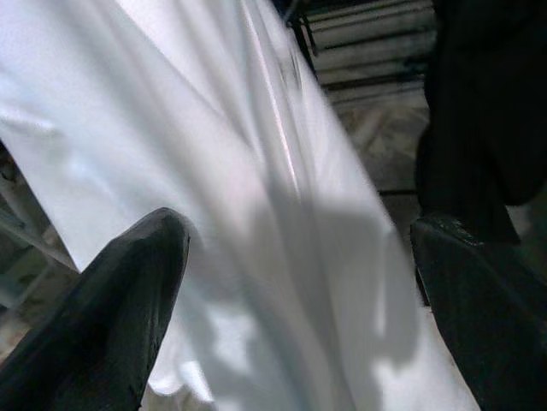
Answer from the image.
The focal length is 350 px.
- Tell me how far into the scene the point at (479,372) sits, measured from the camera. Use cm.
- Measured from the camera, the point at (479,372) is 7.4 centimeters away.
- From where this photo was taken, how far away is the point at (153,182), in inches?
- The z-distance from the camera to the point at (153,182) is 3.9 inches.
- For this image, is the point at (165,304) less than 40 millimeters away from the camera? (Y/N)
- N
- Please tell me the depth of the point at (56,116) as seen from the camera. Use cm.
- The range from the camera to the point at (56,116) is 9.2 centimeters.
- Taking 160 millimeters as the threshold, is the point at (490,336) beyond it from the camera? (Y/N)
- N
